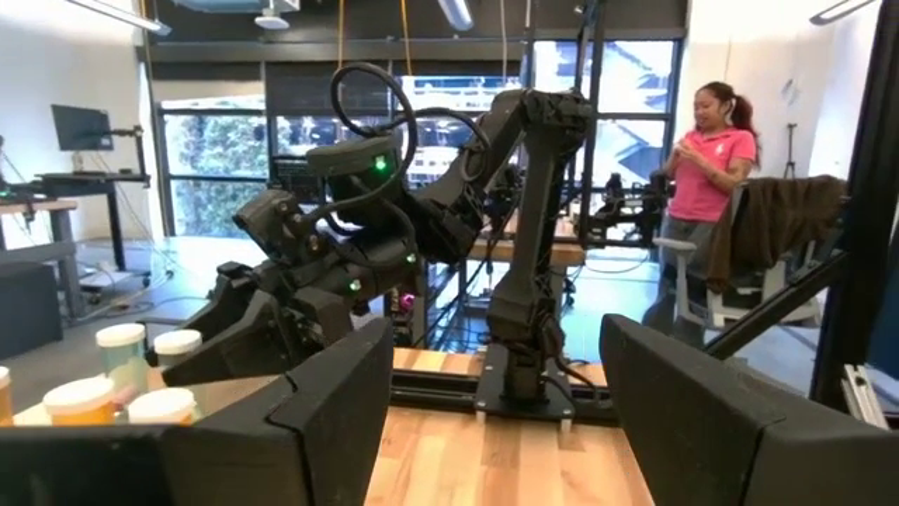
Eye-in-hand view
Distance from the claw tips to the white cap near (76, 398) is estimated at 9.1 inches.
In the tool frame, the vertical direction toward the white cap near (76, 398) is down.
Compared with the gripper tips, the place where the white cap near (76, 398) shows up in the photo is lower.
